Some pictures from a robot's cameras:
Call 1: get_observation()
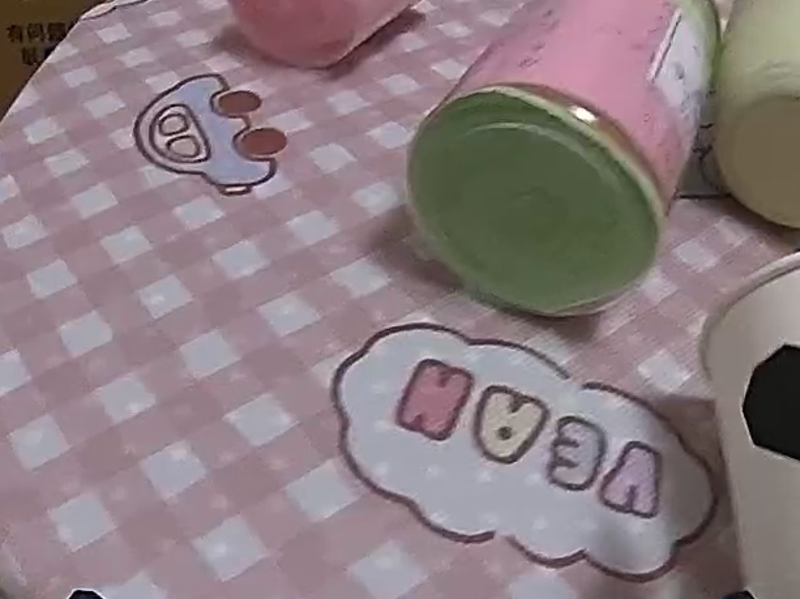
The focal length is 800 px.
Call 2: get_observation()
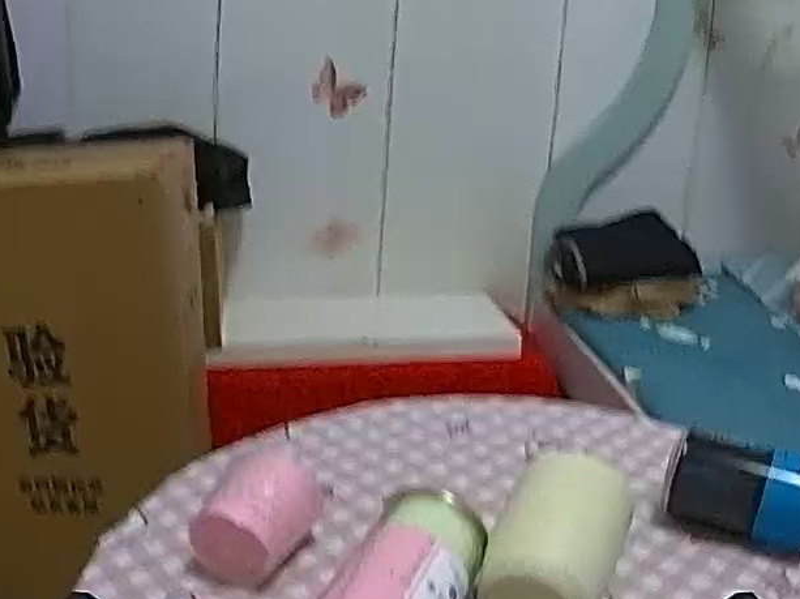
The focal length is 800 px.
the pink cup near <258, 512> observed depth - 47 centimetres
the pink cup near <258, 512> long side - 10 centimetres
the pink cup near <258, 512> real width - 7 centimetres
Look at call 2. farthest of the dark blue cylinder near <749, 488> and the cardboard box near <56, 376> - the cardboard box
